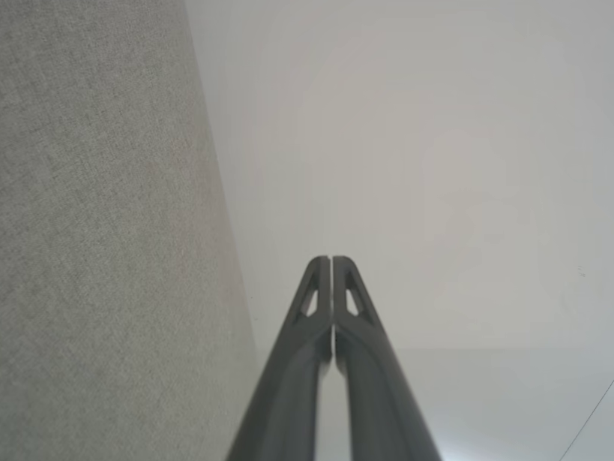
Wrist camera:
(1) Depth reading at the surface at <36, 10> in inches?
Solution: Approximately 5.7 in
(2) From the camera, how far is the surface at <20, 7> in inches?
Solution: Approximately 5.5 in
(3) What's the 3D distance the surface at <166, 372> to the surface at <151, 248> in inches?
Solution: Approximately 3.3 in
